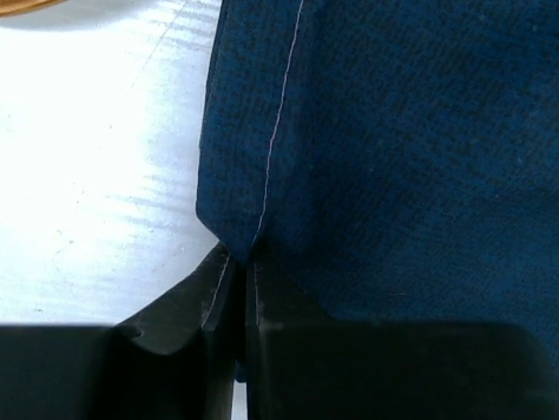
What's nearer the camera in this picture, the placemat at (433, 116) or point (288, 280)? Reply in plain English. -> Point (288, 280), it seems.
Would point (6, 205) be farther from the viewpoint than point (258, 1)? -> yes
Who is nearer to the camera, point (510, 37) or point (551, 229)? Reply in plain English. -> Point (510, 37), by the look of it.
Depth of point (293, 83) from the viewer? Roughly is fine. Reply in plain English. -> It's about 13 cm away.
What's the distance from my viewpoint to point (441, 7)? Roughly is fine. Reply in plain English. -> Somewhere near 12 cm.
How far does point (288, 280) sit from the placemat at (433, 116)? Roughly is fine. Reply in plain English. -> 7 cm
